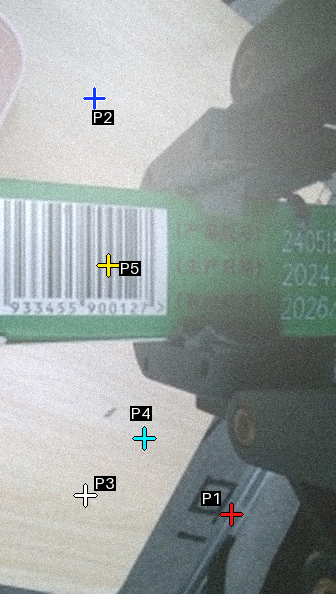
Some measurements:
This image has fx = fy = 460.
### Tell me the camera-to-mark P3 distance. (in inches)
About 18.4 in

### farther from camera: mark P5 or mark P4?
Mark P4

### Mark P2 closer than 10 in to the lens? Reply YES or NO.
NO

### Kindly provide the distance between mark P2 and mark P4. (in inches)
About 13.0 in

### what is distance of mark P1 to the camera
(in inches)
About 53.6 in

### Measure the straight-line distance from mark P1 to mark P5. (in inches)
About 57.1 in

